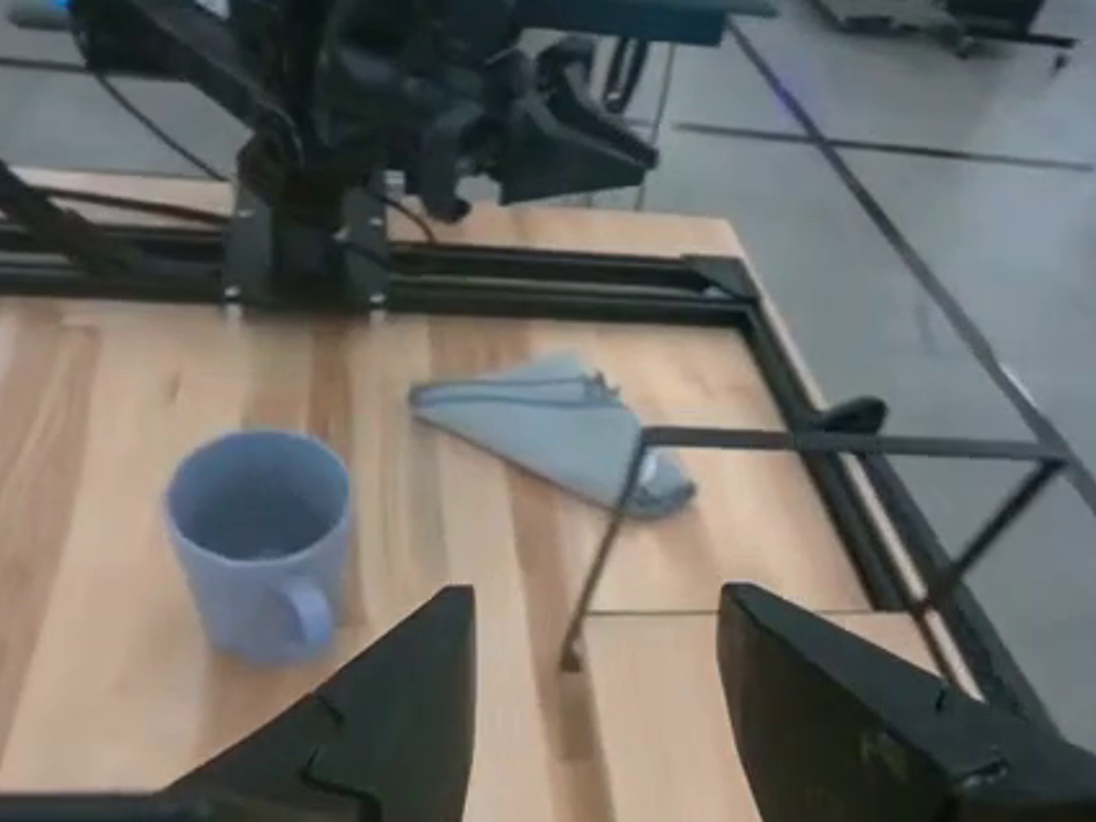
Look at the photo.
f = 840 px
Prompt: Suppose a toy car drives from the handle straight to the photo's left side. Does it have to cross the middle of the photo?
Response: no

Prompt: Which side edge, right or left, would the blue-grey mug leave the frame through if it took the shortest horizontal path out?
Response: left

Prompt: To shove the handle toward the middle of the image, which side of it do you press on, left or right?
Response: left

